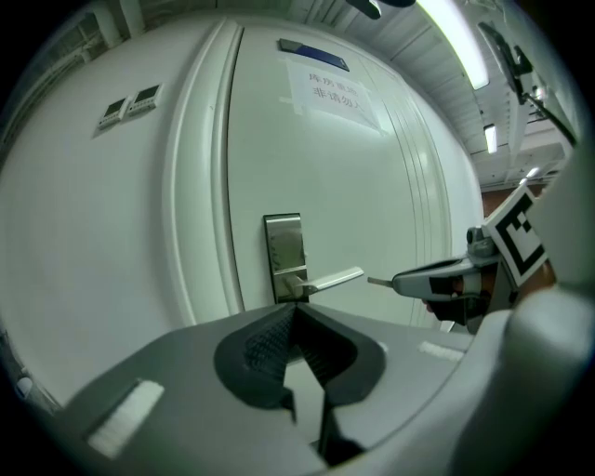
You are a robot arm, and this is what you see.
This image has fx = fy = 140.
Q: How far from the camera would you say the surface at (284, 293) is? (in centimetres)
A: 24.3cm
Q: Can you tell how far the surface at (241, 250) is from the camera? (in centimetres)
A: 22.8cm
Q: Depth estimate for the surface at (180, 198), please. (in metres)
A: 0.181m
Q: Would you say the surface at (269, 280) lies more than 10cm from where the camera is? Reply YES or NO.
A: YES
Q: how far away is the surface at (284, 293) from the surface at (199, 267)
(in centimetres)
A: 15.0cm
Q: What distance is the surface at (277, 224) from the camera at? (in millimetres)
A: 243mm
